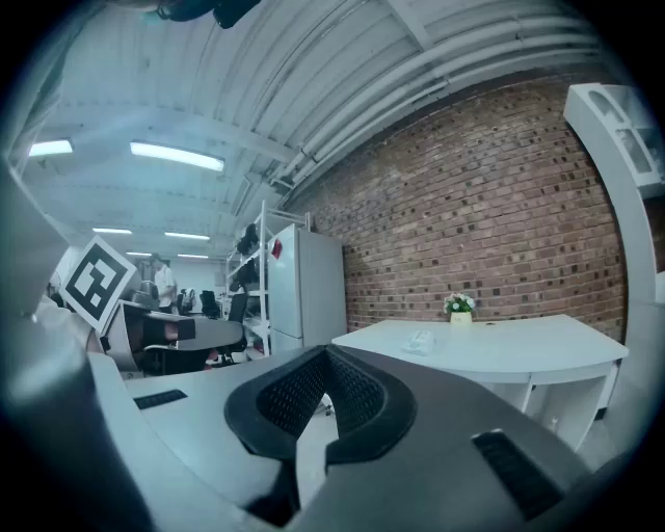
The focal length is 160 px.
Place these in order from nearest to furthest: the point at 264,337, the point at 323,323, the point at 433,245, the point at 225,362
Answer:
the point at 433,245 < the point at 323,323 < the point at 264,337 < the point at 225,362

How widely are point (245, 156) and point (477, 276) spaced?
109.76 inches

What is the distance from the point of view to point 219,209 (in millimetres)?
2693

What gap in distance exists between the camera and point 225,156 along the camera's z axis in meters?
1.672

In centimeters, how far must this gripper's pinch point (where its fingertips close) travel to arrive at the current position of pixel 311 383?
3.1

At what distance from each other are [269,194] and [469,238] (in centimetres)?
249.6

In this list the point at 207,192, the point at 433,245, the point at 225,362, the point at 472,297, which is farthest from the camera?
the point at 207,192

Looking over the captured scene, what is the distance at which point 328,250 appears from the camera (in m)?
1.346

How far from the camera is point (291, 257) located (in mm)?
1112

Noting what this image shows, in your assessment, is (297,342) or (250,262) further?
(250,262)

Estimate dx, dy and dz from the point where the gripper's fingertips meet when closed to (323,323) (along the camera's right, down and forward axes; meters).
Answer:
(-0.052, 0.401, 1.090)

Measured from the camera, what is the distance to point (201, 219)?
310.2cm

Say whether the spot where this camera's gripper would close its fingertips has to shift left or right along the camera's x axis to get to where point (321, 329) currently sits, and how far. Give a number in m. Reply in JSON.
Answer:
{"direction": "left", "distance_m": 0.067}

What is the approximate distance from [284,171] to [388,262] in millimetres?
1636

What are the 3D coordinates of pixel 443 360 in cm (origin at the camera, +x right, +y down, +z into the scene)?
(38.2, 32.0, 42.1)

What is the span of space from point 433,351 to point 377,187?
1.291m

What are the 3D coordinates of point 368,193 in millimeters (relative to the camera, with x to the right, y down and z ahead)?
(343, -670, 1352)

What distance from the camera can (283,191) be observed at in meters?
2.154

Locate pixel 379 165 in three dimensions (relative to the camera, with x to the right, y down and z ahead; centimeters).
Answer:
(44.5, -92.2, 126.0)

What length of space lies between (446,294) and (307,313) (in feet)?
3.145

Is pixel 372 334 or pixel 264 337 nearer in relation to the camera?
pixel 372 334

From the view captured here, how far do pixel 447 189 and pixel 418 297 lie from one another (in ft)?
2.563

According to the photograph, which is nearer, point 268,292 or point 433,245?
point 433,245

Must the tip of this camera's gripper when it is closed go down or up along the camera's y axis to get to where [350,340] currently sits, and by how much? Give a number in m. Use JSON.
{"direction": "down", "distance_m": 0.336}

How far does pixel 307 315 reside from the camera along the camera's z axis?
1101 millimetres

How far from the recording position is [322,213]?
71.22 inches

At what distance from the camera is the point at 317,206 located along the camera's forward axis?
1.889 metres
